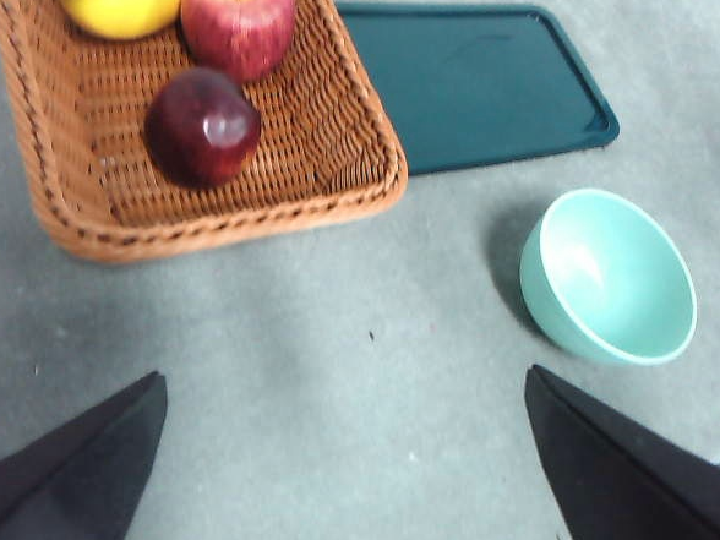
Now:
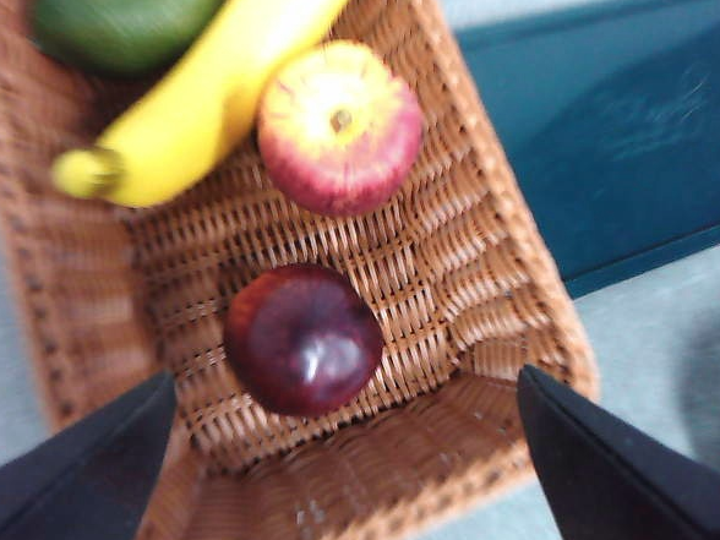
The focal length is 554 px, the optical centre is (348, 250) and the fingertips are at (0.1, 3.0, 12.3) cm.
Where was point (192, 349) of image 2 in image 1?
[118, 152]
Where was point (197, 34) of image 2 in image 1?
out of view
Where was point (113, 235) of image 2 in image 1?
[67, 63]
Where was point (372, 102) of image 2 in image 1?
out of view
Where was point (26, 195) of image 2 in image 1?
out of view
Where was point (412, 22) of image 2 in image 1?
out of view
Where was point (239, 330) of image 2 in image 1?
[158, 100]
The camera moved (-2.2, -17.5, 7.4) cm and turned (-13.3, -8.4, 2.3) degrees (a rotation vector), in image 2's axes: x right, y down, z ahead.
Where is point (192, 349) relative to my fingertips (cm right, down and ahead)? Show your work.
Same point in image 1: (118, 152)
Lens distortion: small
Corrected for the turn = (118, 152) rotated by (13.3, 8.4, -2.3) degrees = (190, 28)
Shift in y = 28 − 349 = -321 px
Pixels from centre = 28 − 250 = -222 px
Depth = (focal length × move down − pixels from centre × move ahead) / shift = (554 × (-17.5) − (-222) × 7.4) / (-321) = (-9695 − (-1642.8)) / (-321) = -8052.2 / (-321) = 25.1 cm
Right of the camera = (x − centre x) × depth / focal length = (192 − 348) × 25.1 / 554 = -7.1 cm
Down from the camera = (y − centre y) × depth / focal length = (349 − 250) × 25.1 / 554 = 4.5 cm
From the fingertips = (right, down, depth) − fingertips = (-7.1, 4.5, 25.1) − (0.1, 3.0, 12.3) = (-7.2, 1.5, 12.8) cm
Between the fingers? no
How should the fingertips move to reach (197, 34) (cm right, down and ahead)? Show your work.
Same point in image 1: out of view, so can't triangulate
Estimated depth ≈ 24.7 cm
Right of the camera = (x − centre x) × depth / focal length = (197 − 348) × 24.7 / 554 = -6.7 cm
Down from the camera = (y − centre y) × depth / focal length = (34 − 250) × 24.7 / 554 = -9.6 cm
From the fingertips = (right, down, depth) − fingertips = (-6.7, -9.6, 24.7) − (0.1, 3.0, 12.3) = (-6.8, -12.6, 12.4) cm
Between the fingers? no
